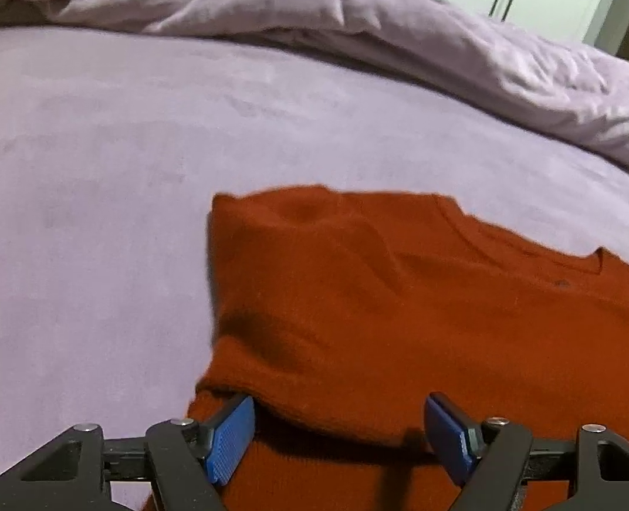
Query: Is pixel [405, 462] nearer than 30 centimetres to the camera or not? Answer yes or no.
Result: Yes
Query: Is the bed at [43, 201] nearer than 50 centimetres to the camera or not? Answer yes or no.
Result: Yes
Query: Is the bunched purple duvet at [336, 31] nearer than 32 centimetres to the camera or not? Answer yes or no.
Result: No
Query: Is pixel [553, 157] nearer than 100 centimetres to the camera or not? Answer yes or no.
Result: Yes
Query: Is pixel [206, 193] nearer than 66 centimetres to the camera or not? Answer yes or no.
Result: Yes
